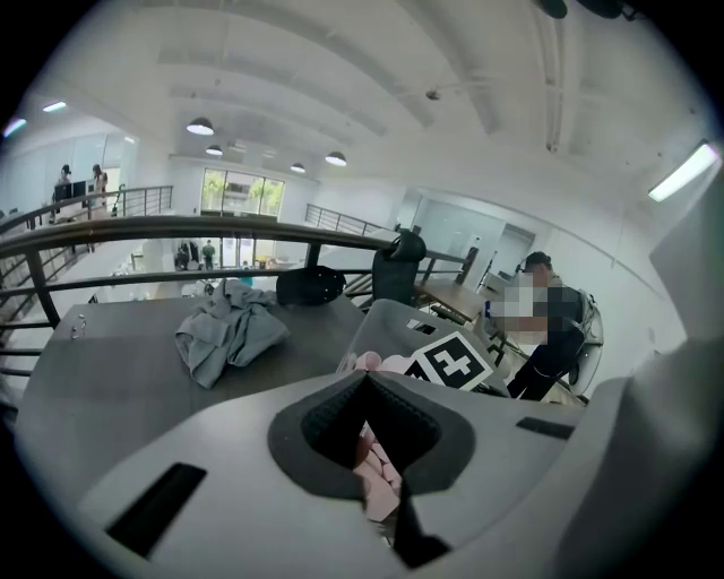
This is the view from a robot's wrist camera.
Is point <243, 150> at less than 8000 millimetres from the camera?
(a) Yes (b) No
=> (a) Yes
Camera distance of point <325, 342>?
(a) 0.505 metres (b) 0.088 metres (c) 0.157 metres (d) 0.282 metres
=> (a) 0.505 metres
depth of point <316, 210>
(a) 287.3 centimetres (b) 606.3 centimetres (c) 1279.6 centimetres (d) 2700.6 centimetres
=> (b) 606.3 centimetres
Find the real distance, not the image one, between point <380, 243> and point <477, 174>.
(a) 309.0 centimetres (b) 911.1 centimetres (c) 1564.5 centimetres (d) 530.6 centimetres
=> (a) 309.0 centimetres
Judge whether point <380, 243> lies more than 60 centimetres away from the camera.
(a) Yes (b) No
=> (a) Yes
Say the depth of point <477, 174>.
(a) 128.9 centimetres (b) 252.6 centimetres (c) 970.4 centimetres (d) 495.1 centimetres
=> (b) 252.6 centimetres
